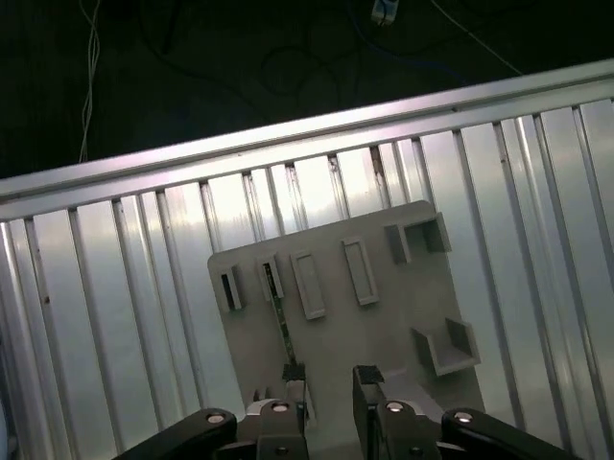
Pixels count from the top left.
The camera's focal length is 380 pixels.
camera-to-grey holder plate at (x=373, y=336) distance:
0.335 m
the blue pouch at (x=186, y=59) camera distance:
not visible
